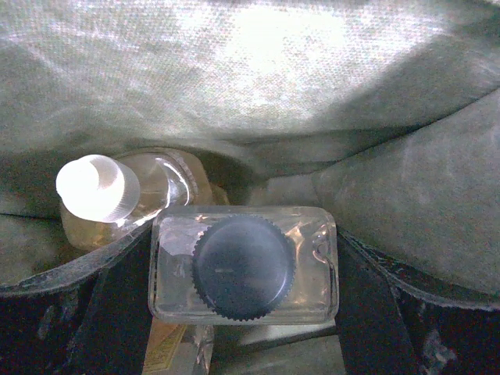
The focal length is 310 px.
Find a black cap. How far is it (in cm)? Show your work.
Pixel: (244, 266)
Endpoints: (243, 214), (243, 319)
Apparent size = 319 - 214 = 105 px
Actual size ≈ 3.2 cm
Depth = focal length × actual size / apparent size = 310 × 3.2 / 105 = 9.4 cm
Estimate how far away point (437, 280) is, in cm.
7.9
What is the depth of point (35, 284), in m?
0.070
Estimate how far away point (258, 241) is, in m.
0.096
